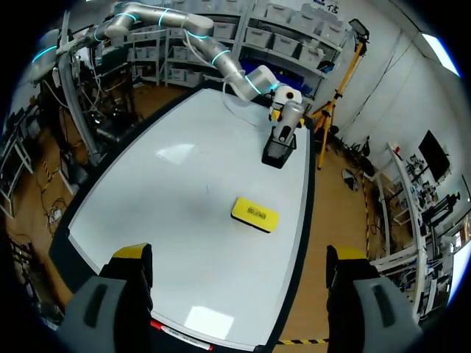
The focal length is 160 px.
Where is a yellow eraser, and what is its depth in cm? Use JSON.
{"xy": [251, 213], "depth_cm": 35.2}
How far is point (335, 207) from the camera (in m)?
1.477
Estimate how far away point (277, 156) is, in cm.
45.1
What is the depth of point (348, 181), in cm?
175.1
